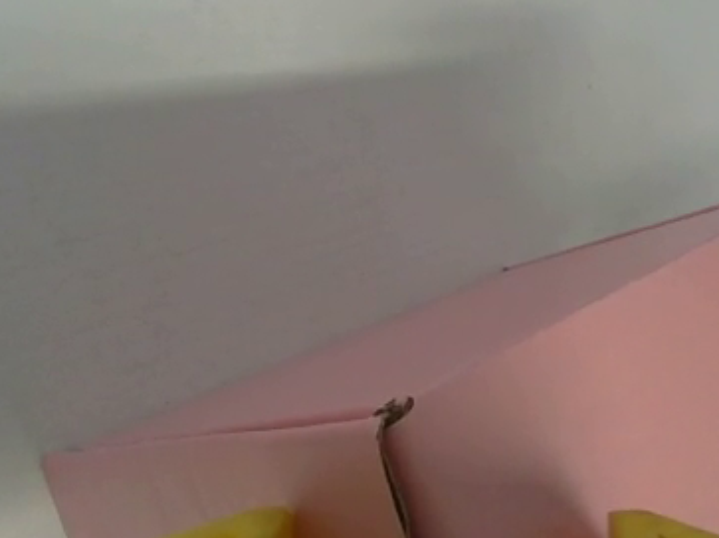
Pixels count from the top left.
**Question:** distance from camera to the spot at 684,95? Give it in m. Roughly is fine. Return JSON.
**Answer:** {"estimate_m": 0.36}

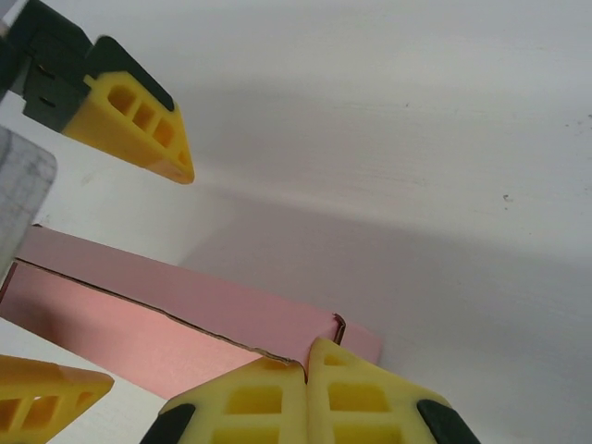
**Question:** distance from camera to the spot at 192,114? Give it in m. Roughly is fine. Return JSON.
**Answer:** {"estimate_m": 0.32}

